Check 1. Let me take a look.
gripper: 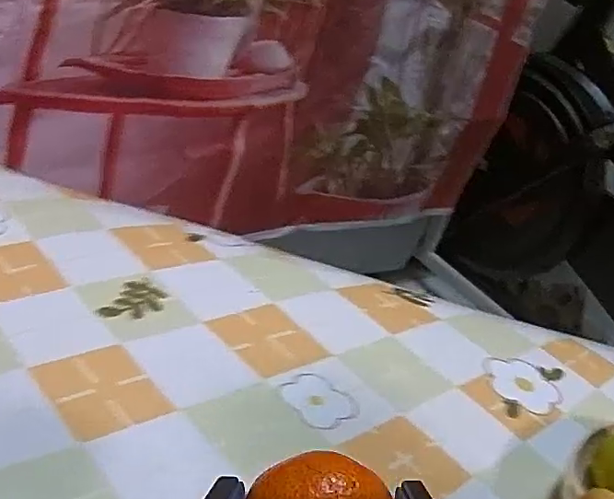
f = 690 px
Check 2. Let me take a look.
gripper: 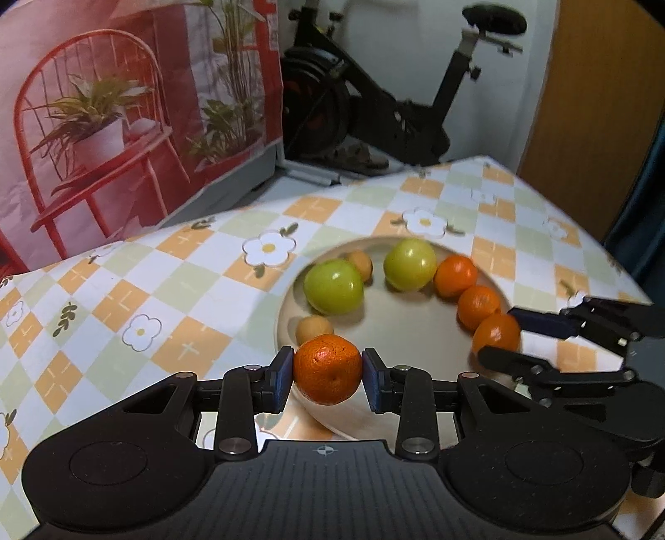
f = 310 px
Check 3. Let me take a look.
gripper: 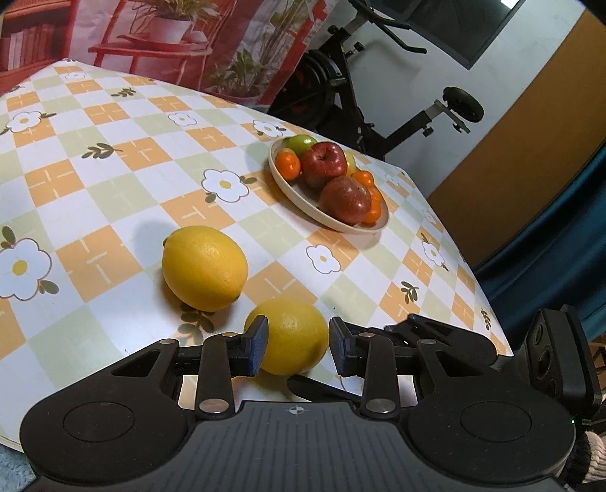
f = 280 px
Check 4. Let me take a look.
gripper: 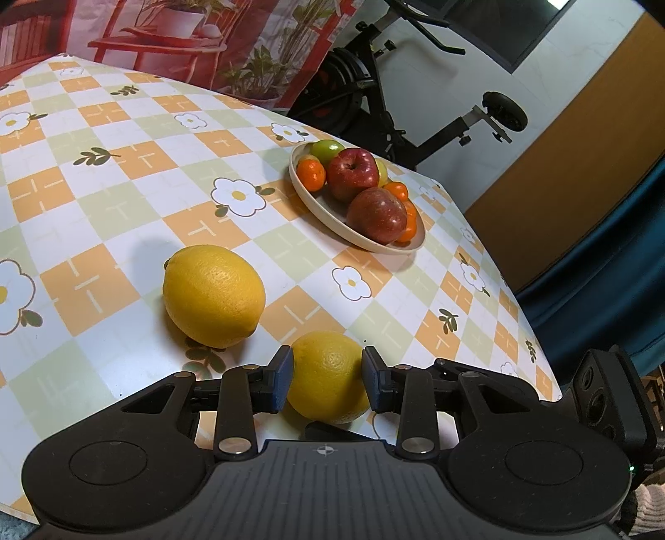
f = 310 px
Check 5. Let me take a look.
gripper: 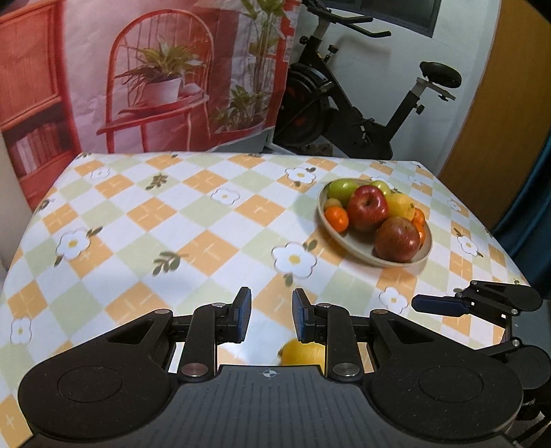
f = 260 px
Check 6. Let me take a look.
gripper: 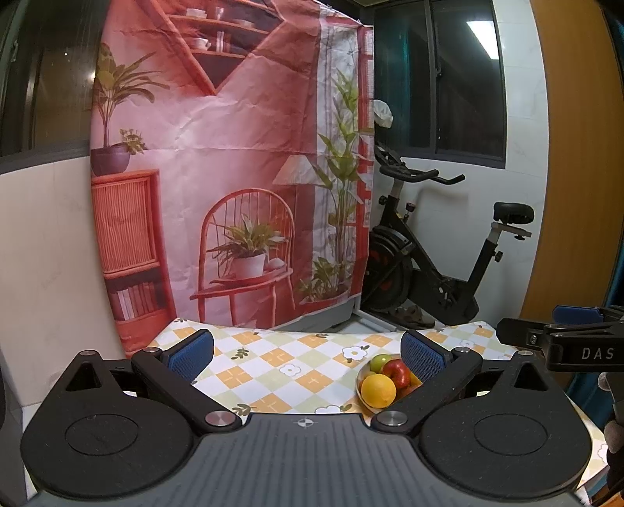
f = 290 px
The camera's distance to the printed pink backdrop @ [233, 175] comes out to ninety-four centimetres.
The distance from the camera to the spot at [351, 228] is one hundred forty-two centimetres.
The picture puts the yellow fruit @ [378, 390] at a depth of forty-three centimetres.
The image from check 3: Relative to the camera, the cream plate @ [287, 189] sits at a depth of thirty-two centimetres.
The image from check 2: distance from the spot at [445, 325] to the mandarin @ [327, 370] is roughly fifteen centimetres
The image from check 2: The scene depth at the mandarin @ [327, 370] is thirteen centimetres.
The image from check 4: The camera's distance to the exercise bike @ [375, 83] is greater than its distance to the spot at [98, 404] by one hundred one centimetres.
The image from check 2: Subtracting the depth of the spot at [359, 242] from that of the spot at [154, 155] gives forty-one centimetres.
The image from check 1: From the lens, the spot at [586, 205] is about one hundred thirty centimetres away.
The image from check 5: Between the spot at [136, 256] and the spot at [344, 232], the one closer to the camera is the spot at [136, 256].
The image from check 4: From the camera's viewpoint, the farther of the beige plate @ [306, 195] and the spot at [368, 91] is the spot at [368, 91].
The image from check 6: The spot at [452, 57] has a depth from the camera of one hundred thirty-one centimetres.
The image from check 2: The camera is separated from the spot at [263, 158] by one hundred fourteen centimetres.
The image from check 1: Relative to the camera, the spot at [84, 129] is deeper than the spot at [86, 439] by fifty centimetres.
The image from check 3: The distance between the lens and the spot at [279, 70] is one hundred ten centimetres.
